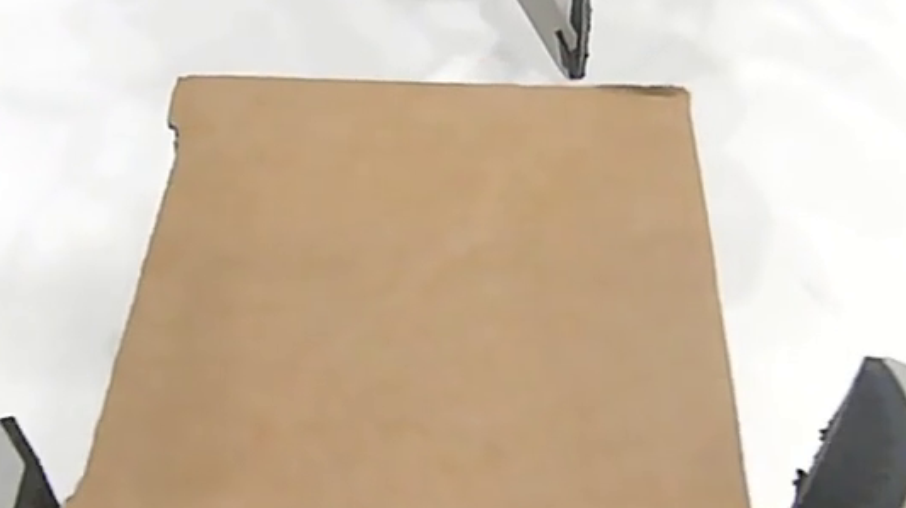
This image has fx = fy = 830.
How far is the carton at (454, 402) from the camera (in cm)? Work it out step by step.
True size ≈ 7.7 cm
Opposite edges: (106, 394), (737, 410)
Apparent size = √((737 − 106)² + (410 − 394)²) = 631 px
Distance from the camera = focal length × true size ÷ apparent size = 830 × 7.7 ÷ 631 = 10.1 cm
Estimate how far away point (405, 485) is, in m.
0.095
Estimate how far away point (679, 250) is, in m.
0.110
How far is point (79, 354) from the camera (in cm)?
20.6
